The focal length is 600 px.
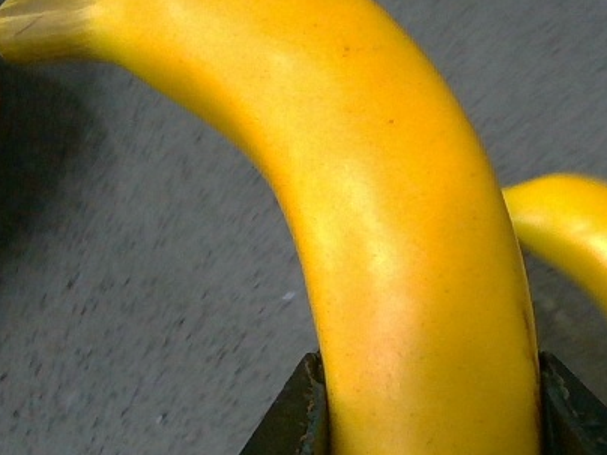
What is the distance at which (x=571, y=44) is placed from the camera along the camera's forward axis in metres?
0.287

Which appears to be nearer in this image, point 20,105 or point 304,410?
point 304,410

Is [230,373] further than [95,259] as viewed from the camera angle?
No

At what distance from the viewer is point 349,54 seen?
0.301ft

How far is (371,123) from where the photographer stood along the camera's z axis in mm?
87

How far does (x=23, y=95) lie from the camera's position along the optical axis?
31.1 cm

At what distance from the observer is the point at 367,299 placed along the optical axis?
0.271ft

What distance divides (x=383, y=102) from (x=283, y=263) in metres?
0.166

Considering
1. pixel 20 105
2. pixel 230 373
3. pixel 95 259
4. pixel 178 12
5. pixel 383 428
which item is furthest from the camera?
pixel 20 105

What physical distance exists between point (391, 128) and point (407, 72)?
1.1 cm

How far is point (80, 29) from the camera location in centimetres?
11.9

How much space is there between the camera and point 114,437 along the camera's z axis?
225 millimetres

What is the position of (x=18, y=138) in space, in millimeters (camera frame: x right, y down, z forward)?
(-135, -42, 298)

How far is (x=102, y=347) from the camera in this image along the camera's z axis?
0.243 meters

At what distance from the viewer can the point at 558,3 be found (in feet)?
0.986

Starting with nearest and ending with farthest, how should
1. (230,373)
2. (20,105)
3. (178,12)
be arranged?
(178,12), (230,373), (20,105)

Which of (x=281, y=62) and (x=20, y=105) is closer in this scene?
(x=281, y=62)

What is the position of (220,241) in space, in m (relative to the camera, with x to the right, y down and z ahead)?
(-0.035, 0.006, 0.259)

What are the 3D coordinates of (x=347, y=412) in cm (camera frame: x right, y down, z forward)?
(0.6, 2.6, 8.2)

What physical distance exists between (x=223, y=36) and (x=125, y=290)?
6.90 inches

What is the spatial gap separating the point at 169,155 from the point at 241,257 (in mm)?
66

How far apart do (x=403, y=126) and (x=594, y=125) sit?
214mm

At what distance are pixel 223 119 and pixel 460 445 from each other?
6.5cm
